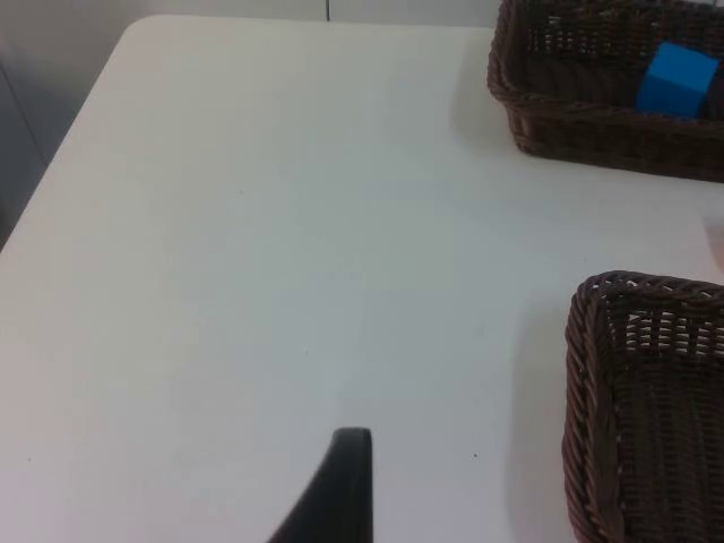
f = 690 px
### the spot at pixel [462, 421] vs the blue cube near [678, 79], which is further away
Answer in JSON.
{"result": "blue cube near [678, 79]"}

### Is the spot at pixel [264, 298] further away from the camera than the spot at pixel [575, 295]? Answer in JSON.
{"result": true}

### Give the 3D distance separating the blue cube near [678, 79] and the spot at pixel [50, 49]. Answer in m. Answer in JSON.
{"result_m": 0.669}

